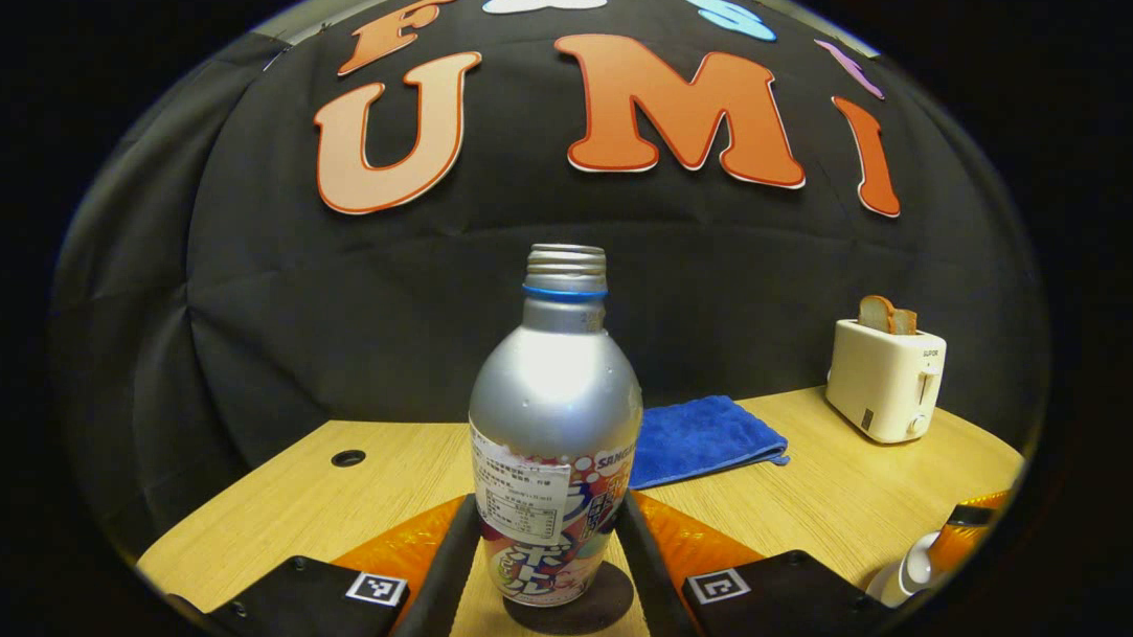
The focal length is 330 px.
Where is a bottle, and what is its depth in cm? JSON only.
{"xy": [558, 404], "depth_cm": 8.6}
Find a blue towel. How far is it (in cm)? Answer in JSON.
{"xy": [701, 437], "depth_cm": 36.2}
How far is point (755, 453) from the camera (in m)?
0.309
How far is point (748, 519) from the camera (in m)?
0.228
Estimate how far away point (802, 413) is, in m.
0.417
